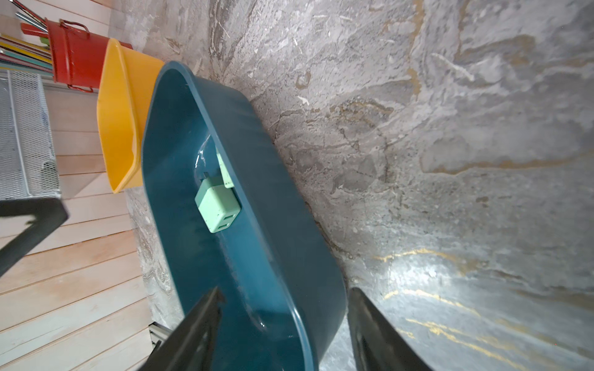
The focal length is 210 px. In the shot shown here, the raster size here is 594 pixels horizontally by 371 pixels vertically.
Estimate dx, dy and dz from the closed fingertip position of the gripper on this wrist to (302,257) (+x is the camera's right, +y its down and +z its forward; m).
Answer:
(0.010, -0.007, 0.037)

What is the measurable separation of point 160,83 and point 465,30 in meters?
0.212

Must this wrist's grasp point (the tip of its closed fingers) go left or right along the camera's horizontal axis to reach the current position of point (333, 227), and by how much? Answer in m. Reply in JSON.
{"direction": "right", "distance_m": 0.035}

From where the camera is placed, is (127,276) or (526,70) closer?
(526,70)

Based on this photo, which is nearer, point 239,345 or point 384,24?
point 384,24

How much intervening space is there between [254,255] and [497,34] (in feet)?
0.751

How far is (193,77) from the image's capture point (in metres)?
0.145

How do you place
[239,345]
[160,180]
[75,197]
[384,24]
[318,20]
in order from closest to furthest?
[384,24], [318,20], [239,345], [160,180], [75,197]

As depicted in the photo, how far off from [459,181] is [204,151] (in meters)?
0.253

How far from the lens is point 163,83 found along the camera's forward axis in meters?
0.182

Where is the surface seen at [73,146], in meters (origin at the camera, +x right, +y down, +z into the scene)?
(-0.618, -0.099, 0.602)

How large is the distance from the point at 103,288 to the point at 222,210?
0.616m

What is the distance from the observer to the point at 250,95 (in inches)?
7.97

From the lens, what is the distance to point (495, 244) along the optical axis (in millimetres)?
100

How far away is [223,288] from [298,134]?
7.56 inches

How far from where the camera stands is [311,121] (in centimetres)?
16.0

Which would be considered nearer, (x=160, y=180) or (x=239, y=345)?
(x=239, y=345)

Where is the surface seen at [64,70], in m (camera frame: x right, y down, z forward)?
(-0.376, -0.178, 0.351)

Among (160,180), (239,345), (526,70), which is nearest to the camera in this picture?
(526,70)

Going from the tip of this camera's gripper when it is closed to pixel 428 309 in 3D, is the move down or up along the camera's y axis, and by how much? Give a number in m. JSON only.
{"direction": "down", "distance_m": 0.020}

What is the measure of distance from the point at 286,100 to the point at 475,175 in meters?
0.132

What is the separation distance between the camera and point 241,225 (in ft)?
0.775

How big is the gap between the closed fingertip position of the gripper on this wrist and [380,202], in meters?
0.081

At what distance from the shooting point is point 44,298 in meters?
0.498

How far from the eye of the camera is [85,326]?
1.751ft

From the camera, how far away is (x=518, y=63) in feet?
0.291

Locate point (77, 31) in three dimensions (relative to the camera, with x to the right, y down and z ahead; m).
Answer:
(-0.353, -0.240, 0.351)
